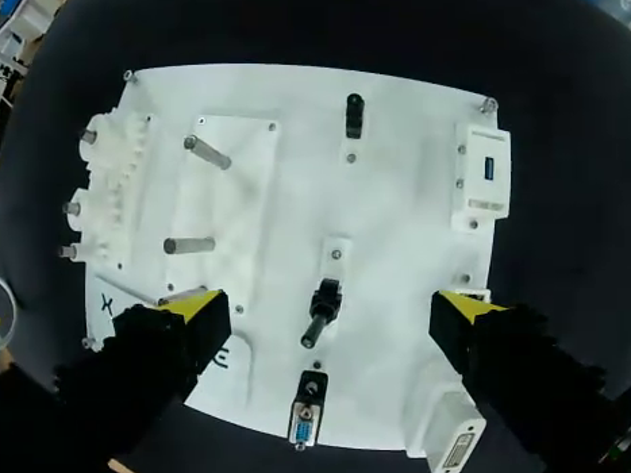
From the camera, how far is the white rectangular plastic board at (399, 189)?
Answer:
~15.5 centimeters
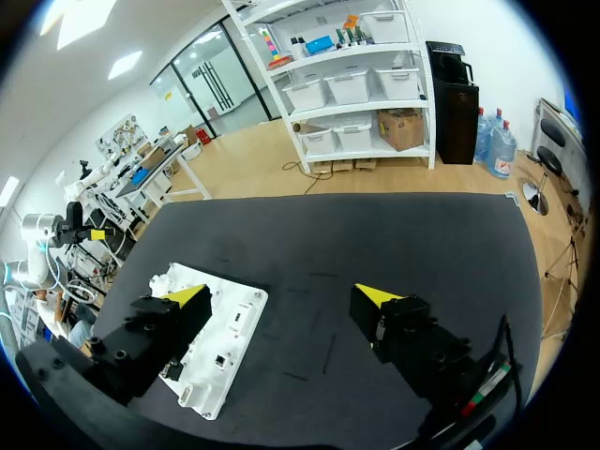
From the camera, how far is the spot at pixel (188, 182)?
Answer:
~253.9 centimeters
